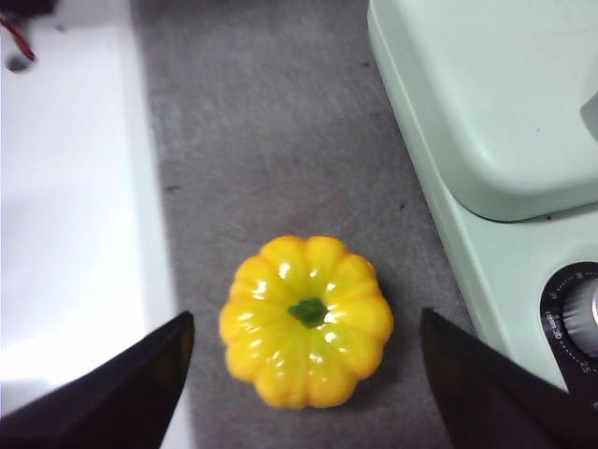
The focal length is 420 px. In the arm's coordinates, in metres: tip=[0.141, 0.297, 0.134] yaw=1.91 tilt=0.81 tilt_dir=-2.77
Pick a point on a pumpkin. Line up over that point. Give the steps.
Pumpkin: at (306, 320)
Spot straight below the gripper: (312, 353)
Offset right in the image ≈ -0.004 m
Offset up in the image ≈ 0.014 m
Image right, in the arm's axes = (cos(yaw), sin(yaw)) = (cos(1.91), sin(1.91)) = (-0.333, 0.943)
Image up, in the arm's axes = (-sin(yaw), cos(yaw)) = (-0.943, -0.333)
Move = offset right × image right + offset up × image up = -0.004 × (-0.333, 0.943) + 0.014 × (-0.943, -0.333) = (-0.012, -0.008) m
New position = tip + move = (0.141, 0.297) + (-0.012, -0.008) = (0.129, 0.289) m
Distance to move = √((-0.012)² + (-0.008)²) = 0.014 m
Already lined up (within 0.02 m)? 0.014 < 0.02, so yes
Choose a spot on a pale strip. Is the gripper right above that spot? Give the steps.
Pale strip: at (76, 235)
Spot straight below the gripper: (312, 353)
Offset right in the image ≈ -0.141 m
Offset up in the image ≈ 0.074 m
Image right, in the arm's axes = (cos(yaw), sin(yaw)) = (cos(1.91), sin(1.91)) = (-0.333, 0.943)
Image up, in the arm's axes = (-sin(yaw), cos(yaw)) = (-0.943, -0.333)
Move = offset right × image right + offset up × image up = -0.141 × (-0.333, 0.943) + 0.074 × (-0.943, -0.333) = (-0.023, -0.158) m
New position = tip + move = (0.141, 0.297) + (-0.023, -0.158) = (0.118, 0.139) m
Distance to move = √((-0.023)² + (-0.158)²) = 0.160 m
Lined up (within 0.02 m)? 0.160 ≥ 0.02, so no
